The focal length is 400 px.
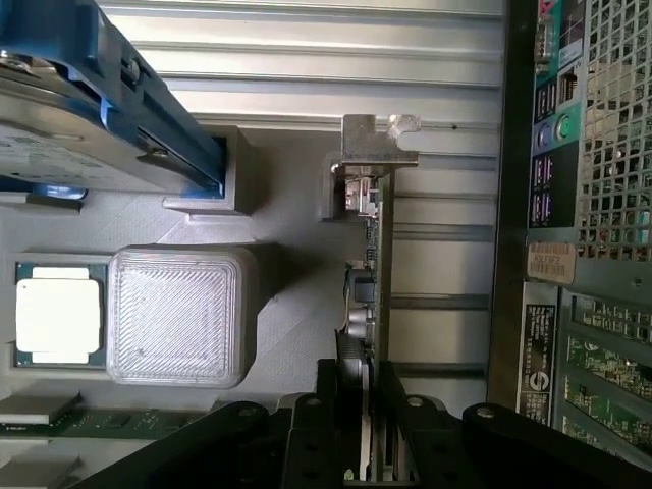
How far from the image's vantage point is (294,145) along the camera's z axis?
0.701 ft

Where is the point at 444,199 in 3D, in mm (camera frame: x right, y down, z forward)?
(65, -27, 220)

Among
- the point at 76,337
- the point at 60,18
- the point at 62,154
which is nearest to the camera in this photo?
the point at 60,18

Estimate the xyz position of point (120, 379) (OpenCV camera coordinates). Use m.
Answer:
(-0.039, 0.025, 0.076)

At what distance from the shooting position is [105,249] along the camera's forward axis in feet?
0.70

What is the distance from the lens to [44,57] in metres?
0.06

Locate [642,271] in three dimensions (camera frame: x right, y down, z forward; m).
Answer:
(0.104, 0.007, 0.130)

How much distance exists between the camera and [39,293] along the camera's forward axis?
0.20 metres

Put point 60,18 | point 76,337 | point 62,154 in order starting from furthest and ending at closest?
point 76,337 > point 62,154 > point 60,18

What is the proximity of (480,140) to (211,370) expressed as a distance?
196 mm

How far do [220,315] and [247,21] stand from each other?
0.20 m

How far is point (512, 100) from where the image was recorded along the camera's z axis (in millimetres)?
201

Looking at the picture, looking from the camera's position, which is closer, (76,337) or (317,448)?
(317,448)

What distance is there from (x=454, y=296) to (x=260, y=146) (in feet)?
0.44

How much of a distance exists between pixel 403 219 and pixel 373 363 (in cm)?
10.3

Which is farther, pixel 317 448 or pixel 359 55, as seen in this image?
pixel 359 55

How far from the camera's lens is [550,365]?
0.673ft

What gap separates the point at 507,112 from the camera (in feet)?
0.66

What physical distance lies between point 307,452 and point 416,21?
0.22 metres

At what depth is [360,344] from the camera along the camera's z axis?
0.15 meters

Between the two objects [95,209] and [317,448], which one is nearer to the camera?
[317,448]

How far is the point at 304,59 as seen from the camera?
0.716ft

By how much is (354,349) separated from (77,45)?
11.6 centimetres
